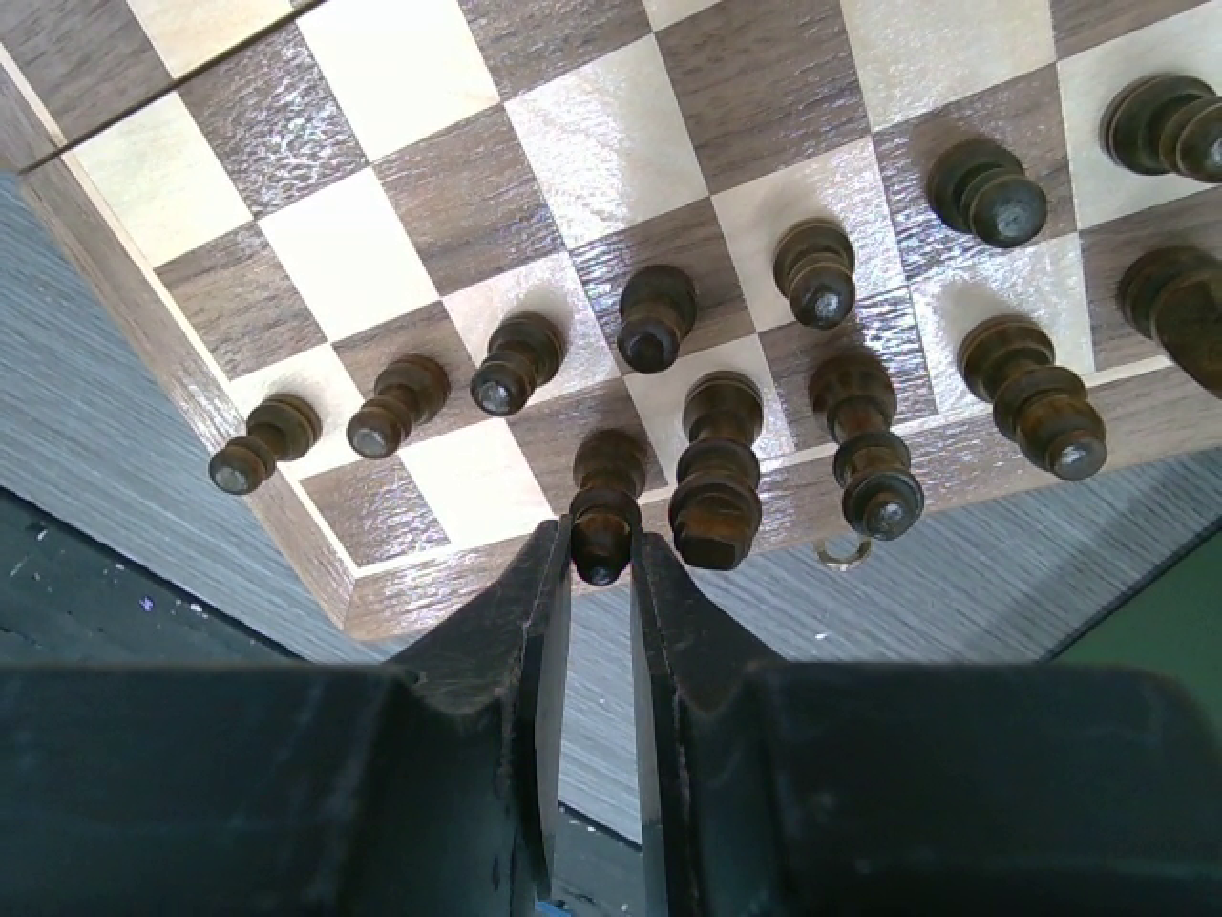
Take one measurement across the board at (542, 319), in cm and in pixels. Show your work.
True span: about 21.8 cm
Edges: (117, 319), (1119, 319)
Apparent span = 1119 - 117 = 1002 px
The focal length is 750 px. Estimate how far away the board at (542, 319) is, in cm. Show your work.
Distance from the camera = focal length * true span / apparent span = 750 * 21.8 / 1002 = 16.3 cm
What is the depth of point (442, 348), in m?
0.17
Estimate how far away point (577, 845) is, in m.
0.30
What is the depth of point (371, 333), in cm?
16.8
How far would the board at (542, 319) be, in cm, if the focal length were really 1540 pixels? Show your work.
Distance from the camera = focal length * true span / apparent span = 1540 * 21.8 / 1002 = 33.5 cm
